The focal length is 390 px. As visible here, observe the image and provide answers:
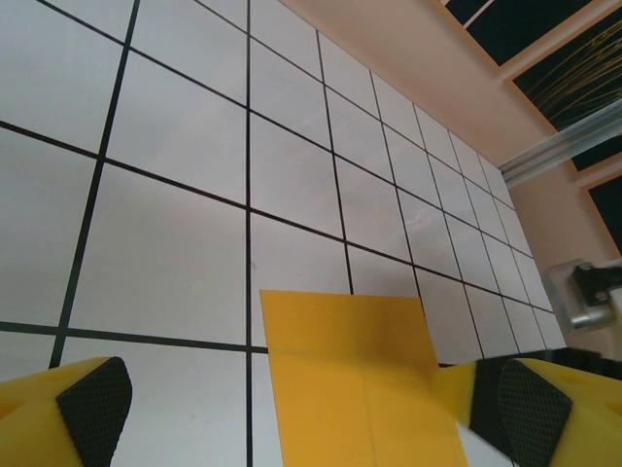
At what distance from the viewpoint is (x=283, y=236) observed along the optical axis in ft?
0.954

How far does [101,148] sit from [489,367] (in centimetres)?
24.8

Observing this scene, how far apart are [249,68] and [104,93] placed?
147mm

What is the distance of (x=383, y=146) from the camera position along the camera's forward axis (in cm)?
46.4

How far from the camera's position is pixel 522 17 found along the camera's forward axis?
528 mm

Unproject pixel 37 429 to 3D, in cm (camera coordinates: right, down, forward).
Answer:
(-4.6, 3.3, 6.5)

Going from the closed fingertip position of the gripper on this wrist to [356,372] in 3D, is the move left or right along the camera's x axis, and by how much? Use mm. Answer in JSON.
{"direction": "right", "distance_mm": 33}

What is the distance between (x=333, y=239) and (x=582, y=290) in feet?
0.581

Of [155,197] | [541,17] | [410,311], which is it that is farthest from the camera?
[541,17]

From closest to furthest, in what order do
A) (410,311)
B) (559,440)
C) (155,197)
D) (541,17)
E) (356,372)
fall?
(559,440), (155,197), (356,372), (410,311), (541,17)

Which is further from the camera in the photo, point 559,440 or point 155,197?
point 155,197

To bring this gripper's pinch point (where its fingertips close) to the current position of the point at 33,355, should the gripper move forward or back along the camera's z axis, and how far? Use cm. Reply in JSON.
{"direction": "forward", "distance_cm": 6.9}

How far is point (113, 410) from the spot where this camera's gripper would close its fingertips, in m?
0.047

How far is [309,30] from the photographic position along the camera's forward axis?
46.1cm

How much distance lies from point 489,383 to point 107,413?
0.598 feet

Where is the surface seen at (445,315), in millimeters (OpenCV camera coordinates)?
(142, 83, 400)

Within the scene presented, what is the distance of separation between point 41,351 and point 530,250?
2.400 feet

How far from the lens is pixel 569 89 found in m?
0.650

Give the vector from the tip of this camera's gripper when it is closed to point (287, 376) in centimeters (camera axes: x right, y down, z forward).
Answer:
(-1.5, 5.4, 14.8)

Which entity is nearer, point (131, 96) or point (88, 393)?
point (88, 393)

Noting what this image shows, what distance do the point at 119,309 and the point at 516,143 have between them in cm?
79.2

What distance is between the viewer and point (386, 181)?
0.435 metres

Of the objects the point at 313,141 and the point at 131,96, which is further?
the point at 313,141

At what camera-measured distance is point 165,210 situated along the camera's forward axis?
234mm

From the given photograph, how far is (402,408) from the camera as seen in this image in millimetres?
300

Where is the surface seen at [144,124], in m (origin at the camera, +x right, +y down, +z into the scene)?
(-0.107, -0.073, 0.249)

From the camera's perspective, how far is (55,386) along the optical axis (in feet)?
0.246
